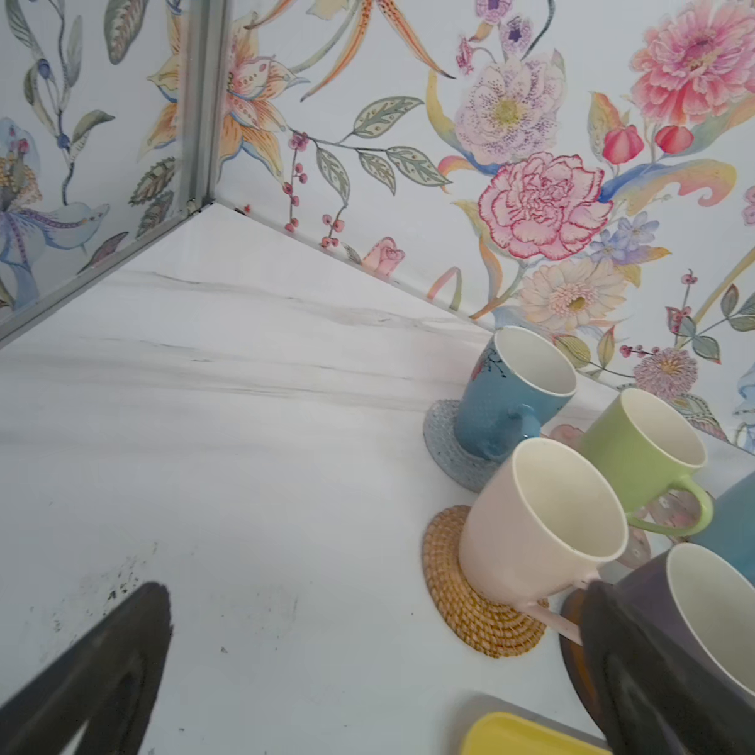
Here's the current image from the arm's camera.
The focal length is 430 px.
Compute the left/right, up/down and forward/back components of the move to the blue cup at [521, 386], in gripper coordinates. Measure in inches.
4.8 in to the right, 3.1 in down, 9.3 in forward
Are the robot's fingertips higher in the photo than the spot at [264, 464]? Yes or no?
no
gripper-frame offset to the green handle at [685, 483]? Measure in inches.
10.3 in to the right, 5.9 in down, 8.3 in forward
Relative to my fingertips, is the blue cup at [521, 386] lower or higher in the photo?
higher
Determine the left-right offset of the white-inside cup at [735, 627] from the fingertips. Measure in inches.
9.8 in to the right
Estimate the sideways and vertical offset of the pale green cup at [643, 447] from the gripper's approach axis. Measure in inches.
9.0 in to the right, 5.1 in down
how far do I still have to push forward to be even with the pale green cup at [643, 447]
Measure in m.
around 0.228 m
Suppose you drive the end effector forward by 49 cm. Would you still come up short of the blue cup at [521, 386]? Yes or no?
no
